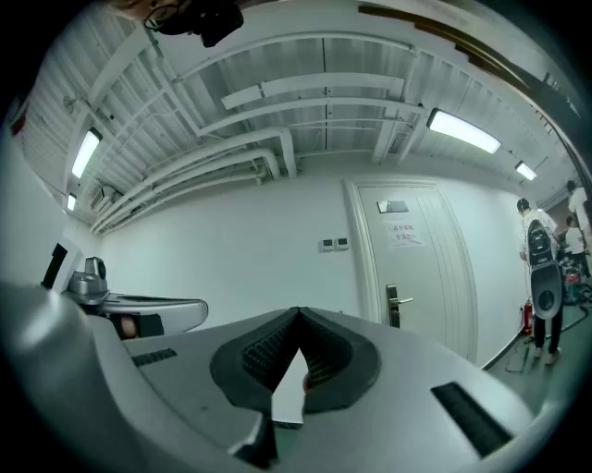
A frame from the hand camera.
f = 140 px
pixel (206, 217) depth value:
1357 mm
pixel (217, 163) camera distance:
1138 mm
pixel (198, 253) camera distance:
1199 mm
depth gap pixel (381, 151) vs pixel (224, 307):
230 mm
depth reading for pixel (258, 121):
1127 mm
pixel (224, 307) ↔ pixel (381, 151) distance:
2086 mm
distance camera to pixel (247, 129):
1157 mm
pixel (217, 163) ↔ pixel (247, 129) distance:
451 mm
